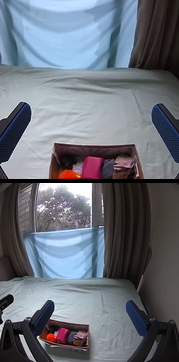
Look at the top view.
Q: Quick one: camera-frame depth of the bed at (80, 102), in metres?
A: 0.789 metres
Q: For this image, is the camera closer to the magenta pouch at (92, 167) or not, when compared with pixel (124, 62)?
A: Yes
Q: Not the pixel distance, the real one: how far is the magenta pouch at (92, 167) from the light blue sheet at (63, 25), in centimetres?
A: 90.3 centimetres
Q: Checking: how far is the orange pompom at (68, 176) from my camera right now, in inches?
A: 17.2 inches
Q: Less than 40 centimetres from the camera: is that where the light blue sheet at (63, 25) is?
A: No
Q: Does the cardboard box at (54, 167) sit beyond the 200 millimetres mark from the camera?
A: Yes
